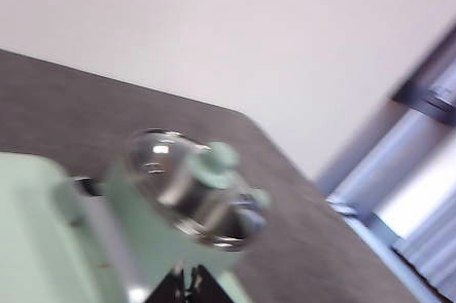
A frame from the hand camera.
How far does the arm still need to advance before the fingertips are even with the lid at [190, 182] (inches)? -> 11.7
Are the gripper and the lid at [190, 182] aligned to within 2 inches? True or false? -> False
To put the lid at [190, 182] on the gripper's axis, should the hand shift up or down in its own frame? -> down
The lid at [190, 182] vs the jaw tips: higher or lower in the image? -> Higher
